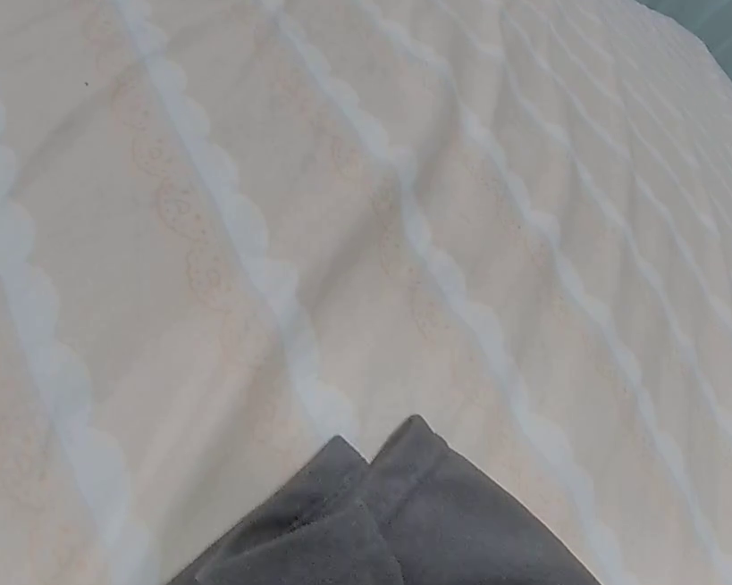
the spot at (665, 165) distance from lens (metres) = 0.37
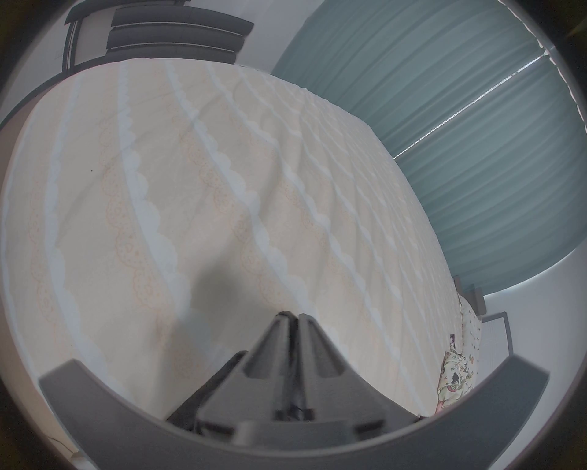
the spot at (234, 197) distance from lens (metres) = 0.13
